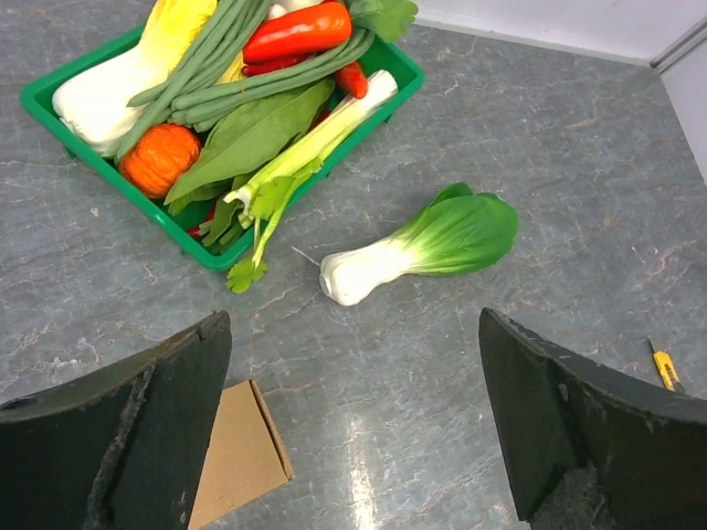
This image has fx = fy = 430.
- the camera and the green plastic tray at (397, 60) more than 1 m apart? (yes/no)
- no
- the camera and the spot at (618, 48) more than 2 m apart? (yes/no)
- no
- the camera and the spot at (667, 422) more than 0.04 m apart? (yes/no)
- yes
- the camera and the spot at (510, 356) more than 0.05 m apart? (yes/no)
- yes
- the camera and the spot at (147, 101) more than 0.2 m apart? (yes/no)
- yes
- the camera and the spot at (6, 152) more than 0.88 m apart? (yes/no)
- no
